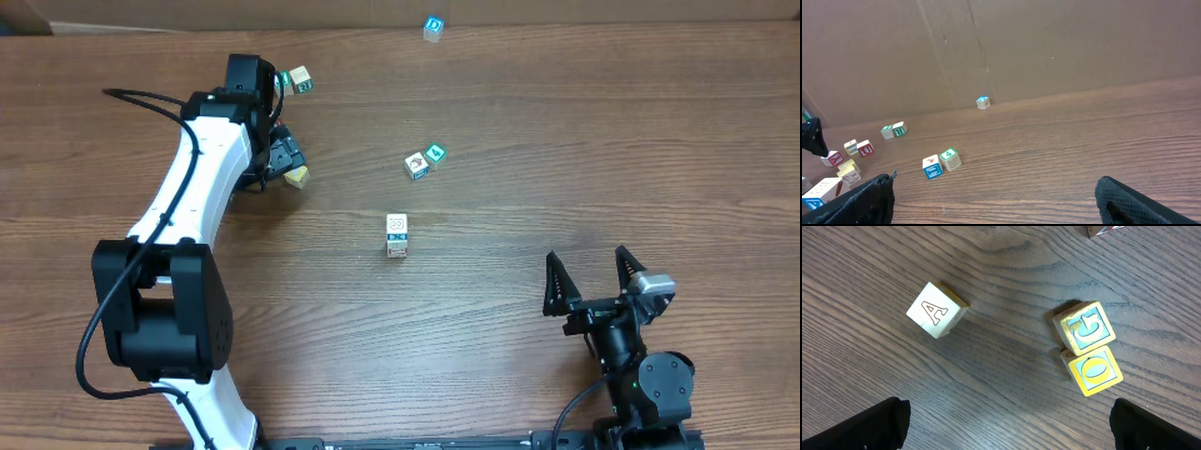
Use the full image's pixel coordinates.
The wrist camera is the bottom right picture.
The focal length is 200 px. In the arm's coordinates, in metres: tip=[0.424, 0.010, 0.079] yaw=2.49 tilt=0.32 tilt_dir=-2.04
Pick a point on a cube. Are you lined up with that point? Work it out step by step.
Cube: pixel (936, 310)
Going straight down, the gripper lands at: (1007, 363)
Gap right in the image ≈ -0.050 m
Gap up in the image ≈ 0.046 m
Image right, in the arm's axes = (cos(yaw), sin(yaw)) = (cos(2.49), sin(2.49)) = (-0.795, 0.606)
Image up, in the arm's axes = (-sin(yaw), cos(yaw)) = (-0.606, -0.795)
Move = gap right × image right + gap up × image up = -0.050 × (-0.795, 0.606) + 0.046 × (-0.606, -0.795) = (0.012, -0.067) m
Goal = tip + move = (0.424, 0.010) + (0.012, -0.067) = (0.436, -0.057) m
Distance to move = √(0.012² + (-0.067)²) = 0.068 m
Lined up (within 0.02 m)? 0.068 ≥ 0.02, so no
